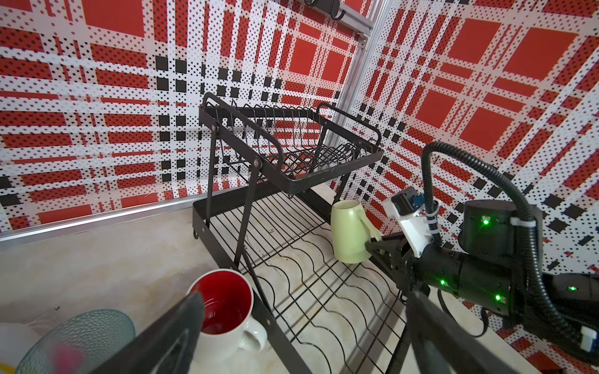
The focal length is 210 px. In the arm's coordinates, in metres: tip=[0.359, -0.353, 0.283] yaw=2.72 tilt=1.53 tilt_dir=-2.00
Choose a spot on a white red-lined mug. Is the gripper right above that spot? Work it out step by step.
White red-lined mug: pixel (221, 295)
Spot straight below the gripper: below the image
Error right in the image: about -0.066 m
Error up in the image: about 0.142 m
Image right, in the arm's axes = (cos(yaw), sin(yaw)) = (cos(2.72), sin(2.72)) = (-0.912, 0.409)
Image up, in the arm's axes = (-sin(yaw), cos(yaw)) = (-0.409, -0.912)
Move = error right * image right + error up * image up = -0.066 * (-0.912, 0.409) + 0.142 * (-0.409, -0.912) = (0.002, -0.156) m
New position = tip + move = (0.359, -0.353) + (0.002, -0.156) = (0.361, -0.509) m
Length of the move = sqrt(0.002^2 + (-0.156)^2) = 0.156 m
Lined up (within 0.02 m)? 0.156 >= 0.02, so no
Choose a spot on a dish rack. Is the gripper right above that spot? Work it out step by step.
Dish rack: pixel (327, 309)
Spot straight below the gripper: below the image
Error right in the image: about 0.118 m
Error up in the image: about 0.171 m
Image right, in the arm's axes = (cos(yaw), sin(yaw)) = (cos(2.72), sin(2.72)) = (-0.912, 0.409)
Image up, in the arm's axes = (-sin(yaw), cos(yaw)) = (-0.409, -0.912)
Move = error right * image right + error up * image up = 0.118 * (-0.912, 0.409) + 0.171 * (-0.409, -0.912) = (-0.178, -0.108) m
New position = tip + move = (0.359, -0.353) + (-0.178, -0.108) = (0.181, -0.461) m
Length of the move = sqrt((-0.178)^2 + (-0.108)^2) = 0.208 m
Lined up (within 0.02 m)? 0.208 >= 0.02, so no
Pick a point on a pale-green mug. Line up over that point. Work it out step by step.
Pale-green mug: pixel (352, 227)
Spot straight below the gripper: below the image
Error right in the image: about 0.142 m
Error up in the image: about 0.264 m
Image right, in the arm's axes = (cos(yaw), sin(yaw)) = (cos(2.72), sin(2.72)) = (-0.912, 0.409)
Image up, in the arm's axes = (-sin(yaw), cos(yaw)) = (-0.409, -0.912)
Move = error right * image right + error up * image up = 0.142 * (-0.912, 0.409) + 0.264 * (-0.409, -0.912) = (-0.237, -0.183) m
New position = tip + move = (0.359, -0.353) + (-0.237, -0.183) = (0.122, -0.536) m
Length of the move = sqrt((-0.237)^2 + (-0.183)^2) = 0.299 m
Already lined up (within 0.02 m)? 0.299 >= 0.02, so no
